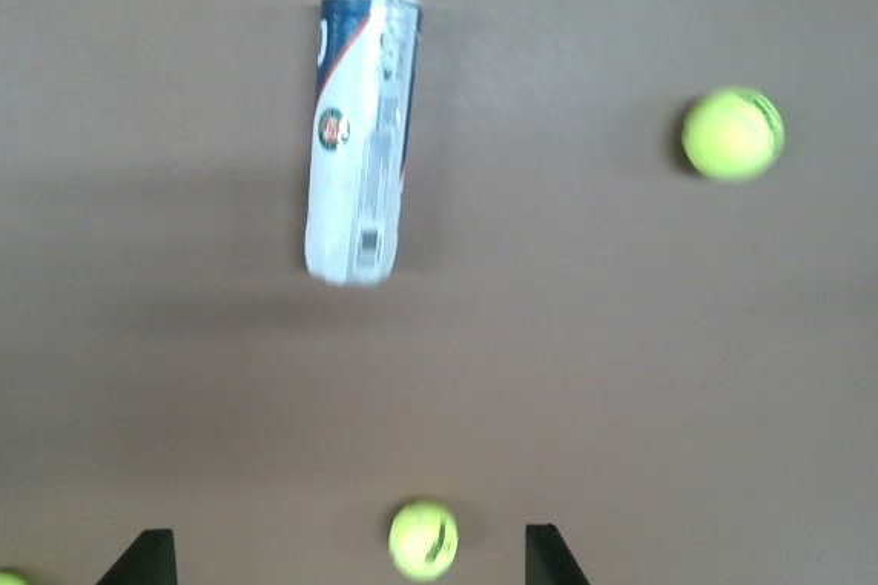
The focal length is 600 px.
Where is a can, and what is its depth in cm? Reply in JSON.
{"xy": [372, 25], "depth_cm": 40.7}
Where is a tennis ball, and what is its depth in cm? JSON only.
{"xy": [732, 138], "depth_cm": 44.7}
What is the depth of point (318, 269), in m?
0.471
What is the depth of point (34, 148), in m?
0.504
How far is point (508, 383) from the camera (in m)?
0.573
